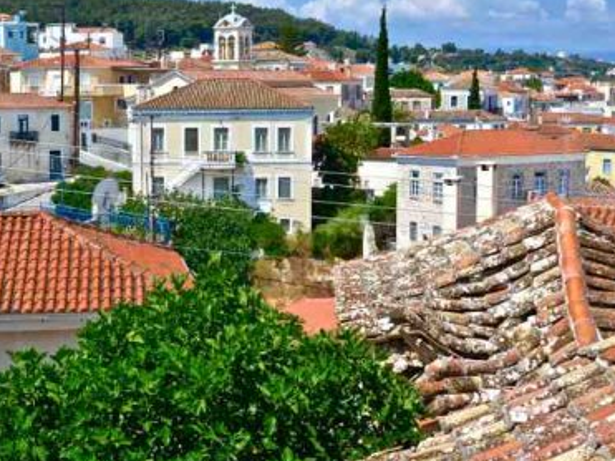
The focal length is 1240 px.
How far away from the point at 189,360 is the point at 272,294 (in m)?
35.7

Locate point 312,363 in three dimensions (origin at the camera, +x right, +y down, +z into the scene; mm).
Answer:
(30, 832, 7707)

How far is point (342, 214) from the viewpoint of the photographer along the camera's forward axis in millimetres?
57896

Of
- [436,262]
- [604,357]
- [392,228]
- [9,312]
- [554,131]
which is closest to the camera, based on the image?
[604,357]

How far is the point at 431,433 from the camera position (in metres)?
7.45

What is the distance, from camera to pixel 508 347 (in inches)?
325

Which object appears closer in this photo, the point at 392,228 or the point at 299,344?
the point at 299,344

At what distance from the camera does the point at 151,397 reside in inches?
291

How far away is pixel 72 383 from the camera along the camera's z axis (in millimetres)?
7869

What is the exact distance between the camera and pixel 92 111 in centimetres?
7810

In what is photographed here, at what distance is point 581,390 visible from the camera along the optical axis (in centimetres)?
617

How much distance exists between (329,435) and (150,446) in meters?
1.08

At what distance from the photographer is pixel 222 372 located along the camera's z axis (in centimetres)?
742

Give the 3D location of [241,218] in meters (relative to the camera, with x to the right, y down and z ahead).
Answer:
(-2.58, -0.48, 48.01)

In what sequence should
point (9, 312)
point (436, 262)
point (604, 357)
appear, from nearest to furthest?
point (604, 357), point (436, 262), point (9, 312)

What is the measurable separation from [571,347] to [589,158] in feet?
215

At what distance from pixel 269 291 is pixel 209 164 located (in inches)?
609

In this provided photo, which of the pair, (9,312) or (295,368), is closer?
(295,368)

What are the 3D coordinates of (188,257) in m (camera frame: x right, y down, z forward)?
(-3.96, 0.91, 40.92)

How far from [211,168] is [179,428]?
167ft

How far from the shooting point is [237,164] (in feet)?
190

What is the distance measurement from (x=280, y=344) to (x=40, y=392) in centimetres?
164

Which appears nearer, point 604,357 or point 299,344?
point 604,357
